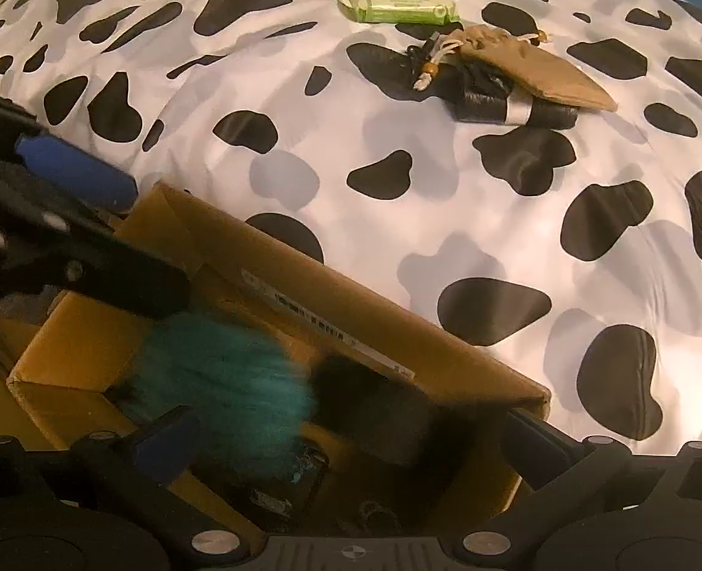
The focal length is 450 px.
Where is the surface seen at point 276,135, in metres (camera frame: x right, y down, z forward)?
(-0.051, -0.103, 0.303)

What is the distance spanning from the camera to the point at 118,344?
29.1 centimetres

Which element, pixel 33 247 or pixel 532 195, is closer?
pixel 33 247

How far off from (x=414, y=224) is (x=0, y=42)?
608 millimetres

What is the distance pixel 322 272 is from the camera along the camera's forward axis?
24.3 cm

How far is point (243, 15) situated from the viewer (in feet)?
1.21

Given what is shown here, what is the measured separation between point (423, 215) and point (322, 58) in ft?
0.52

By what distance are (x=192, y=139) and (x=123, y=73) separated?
4.70 inches

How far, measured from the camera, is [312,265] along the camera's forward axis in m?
0.24

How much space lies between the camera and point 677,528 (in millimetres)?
50

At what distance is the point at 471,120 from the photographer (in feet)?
0.98

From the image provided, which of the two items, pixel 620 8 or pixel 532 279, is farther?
pixel 620 8

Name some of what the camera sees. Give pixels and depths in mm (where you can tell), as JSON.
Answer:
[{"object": "mesh bath sponge", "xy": [230, 384]}, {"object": "drawstring pouch", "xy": [538, 66], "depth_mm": 277}, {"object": "bed", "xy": [483, 217], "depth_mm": 268}, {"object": "wipes packet", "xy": [397, 3], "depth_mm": 352}, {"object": "cardboard box", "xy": [421, 359], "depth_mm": 250}]

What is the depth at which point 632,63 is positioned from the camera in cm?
33.9

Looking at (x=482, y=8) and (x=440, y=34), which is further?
(x=482, y=8)

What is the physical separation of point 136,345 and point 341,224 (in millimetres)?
172

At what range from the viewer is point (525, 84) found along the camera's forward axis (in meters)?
0.26

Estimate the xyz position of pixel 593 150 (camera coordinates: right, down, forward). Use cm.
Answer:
(17.2, -9.7, 28.6)
